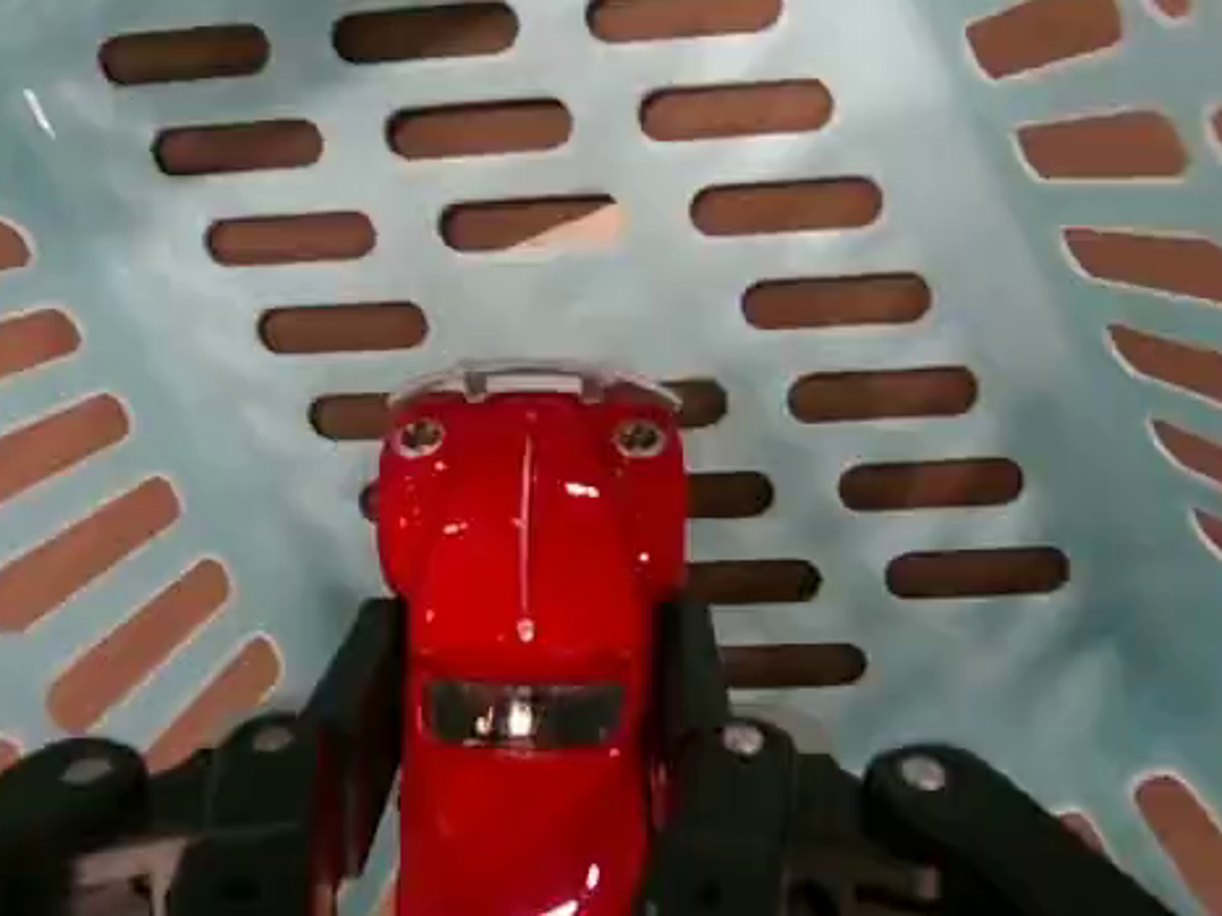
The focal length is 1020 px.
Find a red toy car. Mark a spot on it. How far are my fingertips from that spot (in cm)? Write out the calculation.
Where the fingertips would meet: pixel (539, 652), depth ≈ 15.6 cm
Red toy car: pixel (524, 621), depth ≈ 12.8 cm
Ahead = object depth - fingertip depth = 12.8 - 15.6 = -2.8 cm
Right of the fingertips ≈ 0.0 cm
Down from the fingertips ≈ -1.3 cm
Distance = √(ahead² + right² + down²) = √((-2.8)² + 0.0² + (-1.3)²) = 3.1 cm
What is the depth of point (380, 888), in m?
0.200
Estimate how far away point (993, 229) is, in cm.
19.7
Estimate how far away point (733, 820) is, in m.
0.089
